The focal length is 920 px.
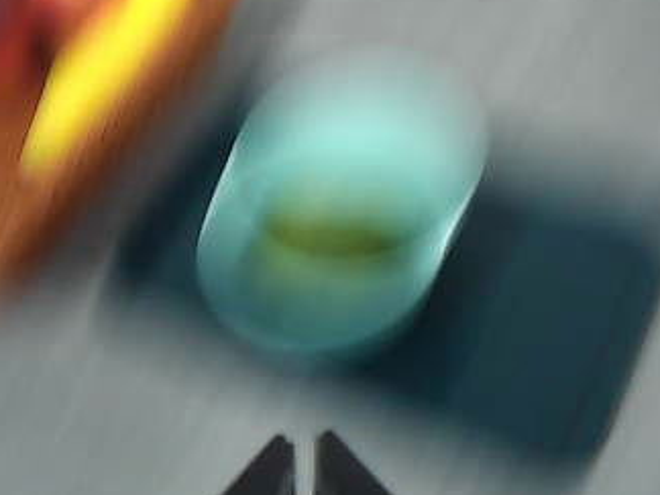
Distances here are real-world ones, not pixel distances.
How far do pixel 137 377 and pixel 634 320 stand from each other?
0.24m

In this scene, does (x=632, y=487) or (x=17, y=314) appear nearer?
(x=632, y=487)

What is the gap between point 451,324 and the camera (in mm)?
447

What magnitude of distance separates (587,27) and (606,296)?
0.679 feet

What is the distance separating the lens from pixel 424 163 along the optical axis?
44.4 cm

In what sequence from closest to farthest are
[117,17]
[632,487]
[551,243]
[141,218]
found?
[632,487] → [551,243] → [141,218] → [117,17]

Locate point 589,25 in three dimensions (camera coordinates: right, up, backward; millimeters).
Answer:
(160, 138, -575)

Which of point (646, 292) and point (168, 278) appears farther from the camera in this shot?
point (168, 278)

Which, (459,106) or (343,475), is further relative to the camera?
(459,106)

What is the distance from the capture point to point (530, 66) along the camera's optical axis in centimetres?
56.0

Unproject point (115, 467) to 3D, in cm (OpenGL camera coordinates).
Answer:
(-10.0, -10.2, -42.4)

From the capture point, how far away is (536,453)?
401 millimetres

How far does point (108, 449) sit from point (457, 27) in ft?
1.12

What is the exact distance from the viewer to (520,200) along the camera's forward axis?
492mm

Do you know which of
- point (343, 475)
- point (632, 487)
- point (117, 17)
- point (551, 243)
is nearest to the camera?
point (343, 475)

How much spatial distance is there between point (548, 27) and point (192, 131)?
231 millimetres

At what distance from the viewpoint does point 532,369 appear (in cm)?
42.5

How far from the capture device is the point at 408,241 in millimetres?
421

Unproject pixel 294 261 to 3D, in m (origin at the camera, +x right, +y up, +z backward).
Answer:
(-0.016, -0.007, -0.421)

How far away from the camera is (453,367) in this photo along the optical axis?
1.416ft

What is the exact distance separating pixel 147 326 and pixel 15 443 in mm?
84

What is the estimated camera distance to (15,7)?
545mm

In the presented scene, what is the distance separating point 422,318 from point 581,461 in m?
0.10
